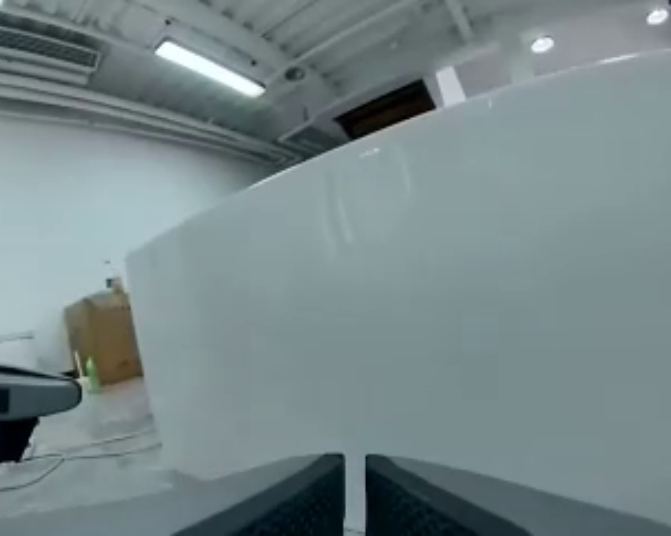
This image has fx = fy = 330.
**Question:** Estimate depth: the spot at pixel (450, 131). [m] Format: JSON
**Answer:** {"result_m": 0.33}

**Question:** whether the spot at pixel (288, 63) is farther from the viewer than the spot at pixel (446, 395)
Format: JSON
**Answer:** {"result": true}

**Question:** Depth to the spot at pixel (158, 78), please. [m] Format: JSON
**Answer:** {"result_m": 2.90}

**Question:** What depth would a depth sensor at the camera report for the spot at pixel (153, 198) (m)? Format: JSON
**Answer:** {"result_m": 3.30}

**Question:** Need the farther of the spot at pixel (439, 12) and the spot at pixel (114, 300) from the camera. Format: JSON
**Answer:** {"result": "spot at pixel (439, 12)"}

